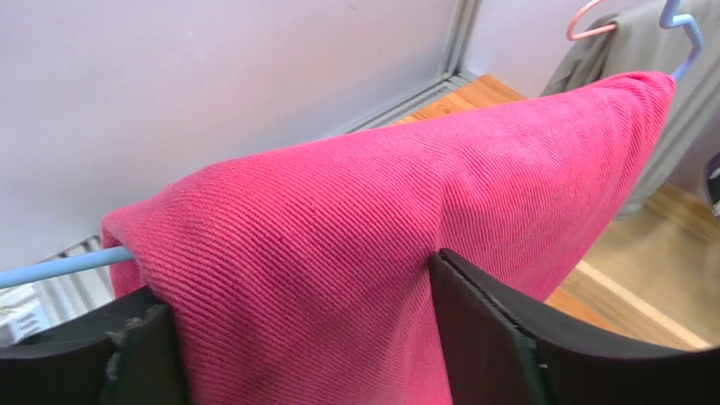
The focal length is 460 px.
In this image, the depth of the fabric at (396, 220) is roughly 127 mm.
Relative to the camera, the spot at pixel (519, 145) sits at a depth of 166 mm.
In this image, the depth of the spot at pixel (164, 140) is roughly 579 mm.
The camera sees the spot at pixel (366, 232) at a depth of 122 mm.
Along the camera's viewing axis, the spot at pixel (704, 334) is 583 mm out.
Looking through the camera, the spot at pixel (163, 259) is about 99 mm away.
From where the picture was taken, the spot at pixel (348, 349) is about 128 mm away.
